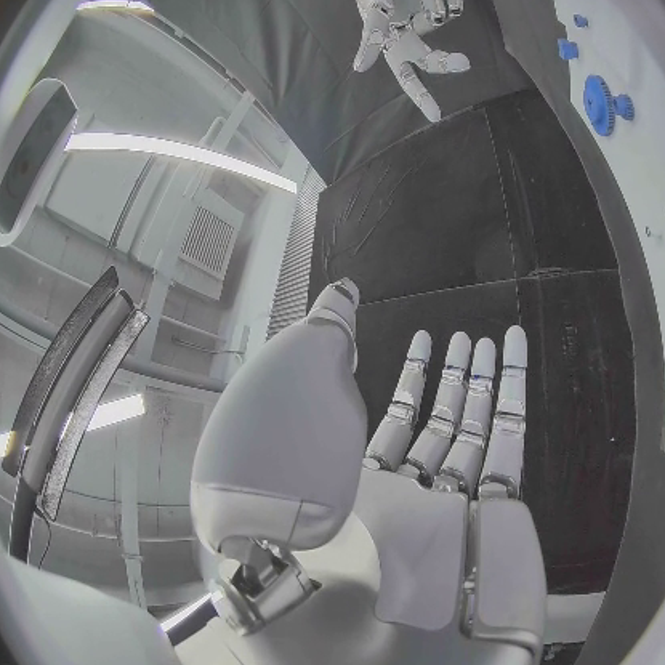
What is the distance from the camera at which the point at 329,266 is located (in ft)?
4.15

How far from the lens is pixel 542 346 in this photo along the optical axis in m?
0.44

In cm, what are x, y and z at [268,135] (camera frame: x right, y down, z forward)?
(-76.7, -180.4, 208.5)

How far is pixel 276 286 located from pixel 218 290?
0.86 metres

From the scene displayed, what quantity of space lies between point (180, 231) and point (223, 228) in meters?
0.52

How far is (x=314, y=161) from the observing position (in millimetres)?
1342

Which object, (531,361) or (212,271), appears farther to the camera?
(212,271)

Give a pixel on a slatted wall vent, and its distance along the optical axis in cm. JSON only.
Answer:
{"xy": [209, 241], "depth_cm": 200.9}

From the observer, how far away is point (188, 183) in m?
1.70

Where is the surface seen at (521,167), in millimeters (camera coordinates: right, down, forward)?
(687, -507, 529)

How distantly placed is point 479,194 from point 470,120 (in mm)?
378

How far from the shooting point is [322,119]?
1077 mm

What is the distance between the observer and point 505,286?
559 millimetres

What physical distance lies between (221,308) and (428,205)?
7.214ft

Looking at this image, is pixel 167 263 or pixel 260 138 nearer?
pixel 167 263

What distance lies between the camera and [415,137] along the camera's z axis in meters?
0.95

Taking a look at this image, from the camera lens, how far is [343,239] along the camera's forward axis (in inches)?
47.72

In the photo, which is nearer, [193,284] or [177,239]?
[177,239]
